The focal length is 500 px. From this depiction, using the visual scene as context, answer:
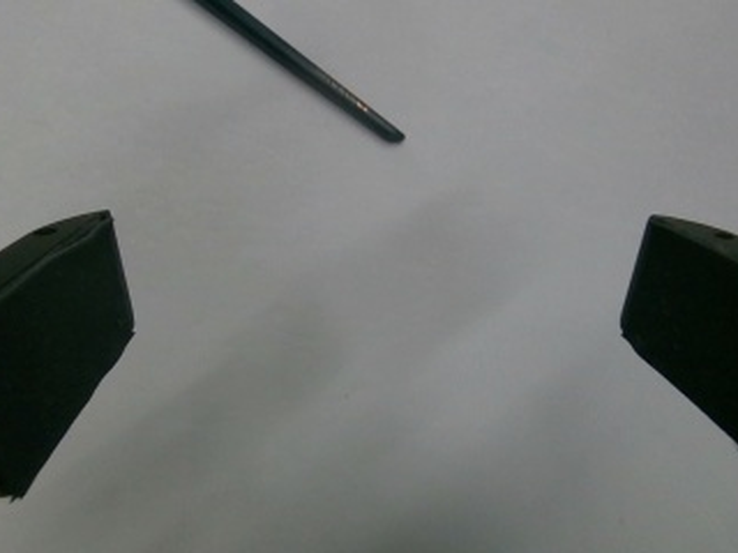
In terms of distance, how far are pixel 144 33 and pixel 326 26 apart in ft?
0.22

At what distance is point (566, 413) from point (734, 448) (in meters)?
0.05

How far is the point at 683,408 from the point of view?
0.16 metres

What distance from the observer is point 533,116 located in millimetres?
186

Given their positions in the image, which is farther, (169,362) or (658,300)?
(169,362)

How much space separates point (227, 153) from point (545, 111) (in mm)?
116

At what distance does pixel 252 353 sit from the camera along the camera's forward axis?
144 millimetres

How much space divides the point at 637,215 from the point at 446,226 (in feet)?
0.23

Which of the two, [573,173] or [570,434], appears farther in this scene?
[573,173]

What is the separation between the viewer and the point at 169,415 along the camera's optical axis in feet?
0.44

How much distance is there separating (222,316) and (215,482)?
0.150 feet

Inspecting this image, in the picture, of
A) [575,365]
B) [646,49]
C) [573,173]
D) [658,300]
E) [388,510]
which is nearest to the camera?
[658,300]

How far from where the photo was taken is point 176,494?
129 millimetres

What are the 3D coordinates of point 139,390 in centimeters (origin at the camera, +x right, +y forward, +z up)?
(-6.4, 13.6, -3.2)

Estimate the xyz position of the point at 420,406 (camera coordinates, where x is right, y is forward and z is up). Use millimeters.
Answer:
(15, 146, -38)

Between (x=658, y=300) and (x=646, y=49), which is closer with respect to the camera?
(x=658, y=300)

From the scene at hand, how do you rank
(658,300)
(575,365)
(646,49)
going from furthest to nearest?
1. (646,49)
2. (575,365)
3. (658,300)

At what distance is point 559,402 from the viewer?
0.500 ft

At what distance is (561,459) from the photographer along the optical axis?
14.7 centimetres

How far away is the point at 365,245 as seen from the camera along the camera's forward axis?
6.29 inches

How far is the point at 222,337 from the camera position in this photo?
5.67 inches

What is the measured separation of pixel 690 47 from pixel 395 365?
181 mm

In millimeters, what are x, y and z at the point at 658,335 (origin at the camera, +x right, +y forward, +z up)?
(49, 86, -10)
